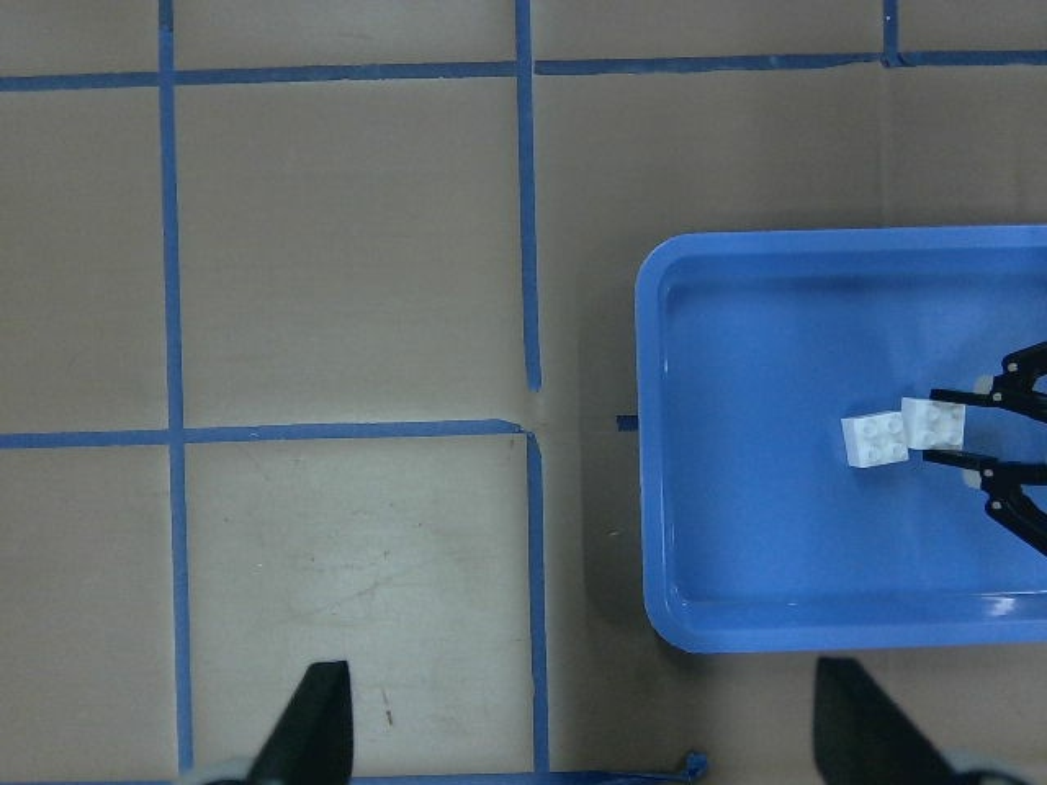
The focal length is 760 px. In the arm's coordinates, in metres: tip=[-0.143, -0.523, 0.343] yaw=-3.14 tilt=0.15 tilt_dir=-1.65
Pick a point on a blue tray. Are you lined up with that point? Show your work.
Blue tray: at (776, 334)
Where the gripper would land: (545, 498)
Offset right in the picture ≈ 0.156 m
Offset up in the picture ≈ 0.108 m
Picture right, in the arm's axes = (cos(yaw), sin(yaw)) = (cos(-3.14), sin(-3.14)) = (-1.000, -0.002)
Picture up, in the arm's axes = (-sin(yaw), cos(yaw)) = (0.002, -1.000)
Move = offset right × picture right + offset up × picture up = 0.156 × (-1.000, -0.002) + 0.108 × (0.002, -1.000) = (-0.156, -0.108) m
Goal = tip + move = (-0.143, -0.523) + (-0.156, -0.108) = (-0.299, -0.631) m
Length of the move = √((-0.156)² + (-0.108)²) = 0.190 m
Lined up (within 0.02 m)? 0.190 ≥ 0.02, so no
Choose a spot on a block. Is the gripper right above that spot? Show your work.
Block: at (874, 437)
Where the gripper would land: (545, 498)
Offset right in the picture ≈ 0.211 m
Offset up in the picture ≈ 0.038 m
Picture right, in the arm's axes = (cos(yaw), sin(yaw)) = (cos(-3.14), sin(-3.14)) = (-1.000, -0.002)
Picture up, in the arm's axes = (-sin(yaw), cos(yaw)) = (0.002, -1.000)
Move = offset right × picture right + offset up × picture up = 0.211 × (-1.000, -0.002) + 0.038 × (0.002, -1.000) = (-0.211, -0.038) m
Goal = tip + move = (-0.143, -0.523) + (-0.211, -0.038) = (-0.354, -0.561) m
Length of the move = √((-0.211)² + (-0.038)²) = 0.214 m
Lined up (within 0.02 m)? 0.214 ≥ 0.02, so no
